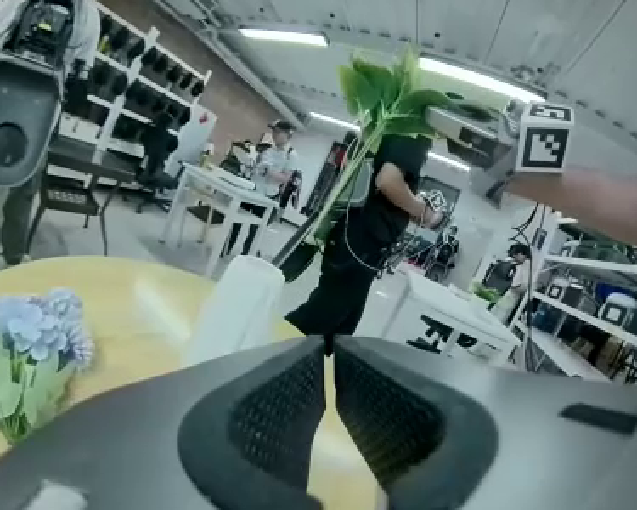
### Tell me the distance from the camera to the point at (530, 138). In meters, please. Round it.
Approximately 0.2 m.

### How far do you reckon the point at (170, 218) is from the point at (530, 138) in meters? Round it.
Approximately 2.6 m.

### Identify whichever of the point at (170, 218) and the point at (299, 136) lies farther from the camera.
The point at (299, 136).

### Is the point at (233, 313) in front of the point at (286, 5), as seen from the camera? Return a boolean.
True

